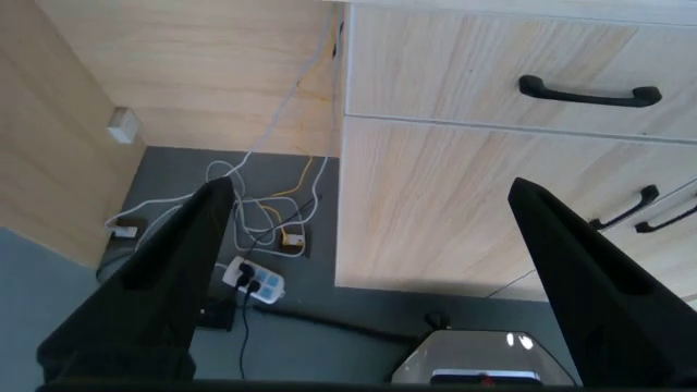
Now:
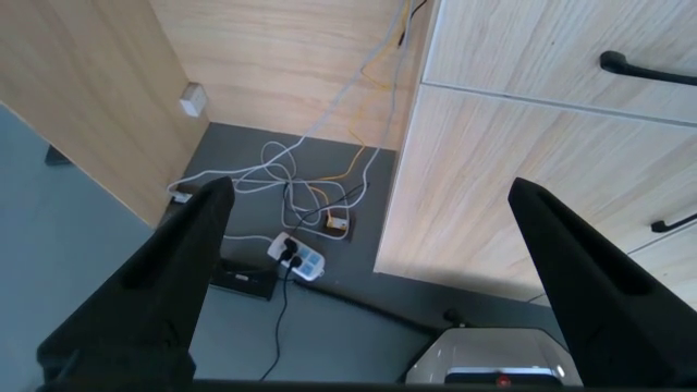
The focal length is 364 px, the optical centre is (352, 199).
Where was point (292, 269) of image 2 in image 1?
[250, 294]
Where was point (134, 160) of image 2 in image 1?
[61, 200]
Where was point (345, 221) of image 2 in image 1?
[301, 237]
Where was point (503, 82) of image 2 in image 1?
[428, 109]
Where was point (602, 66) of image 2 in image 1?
[522, 91]
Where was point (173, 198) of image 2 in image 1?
[113, 234]
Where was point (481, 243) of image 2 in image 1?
[435, 252]
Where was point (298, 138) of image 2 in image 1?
[244, 155]
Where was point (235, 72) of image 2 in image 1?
[166, 93]
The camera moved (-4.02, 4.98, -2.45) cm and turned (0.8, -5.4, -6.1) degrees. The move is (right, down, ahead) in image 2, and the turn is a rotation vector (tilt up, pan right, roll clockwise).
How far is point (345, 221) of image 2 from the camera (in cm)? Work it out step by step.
In image 1: (301, 237)
Lens distortion: small
Corrected for the turn = (301, 237) rotated by (-0.8, 5.4, 6.1) degrees = (332, 238)
Disparity in y = 238 - 221 = 17 px
Pixels from centre = 238 - 199 = 39 px
Depth = (focal length * move down - pixels from centre * move ahead) / disparity = (364 * 4.98 - 39 * (-2.45)) / 17 = (1812.72 - (-95.55)) / 17 = 1908.27 / 17 = 112.3 cm
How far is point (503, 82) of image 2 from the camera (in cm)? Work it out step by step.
In image 1: (428, 109)
Lens distortion: small
Corrected for the turn = (428, 109) rotated by (-0.8, 5.4, 6.1) degrees = (473, 123)
Disparity in y = 123 - 82 = 41 px
Pixels from centre = 123 - 199 = -76 px
Depth = (focal length * move down - pixels from centre * move ahead) / disparity = (364 * 4.98 - (-76) * (-2.45)) / 41 = (1812.72 - 186.2) / 41 = 1626.52 / 41 = 39.7 cm
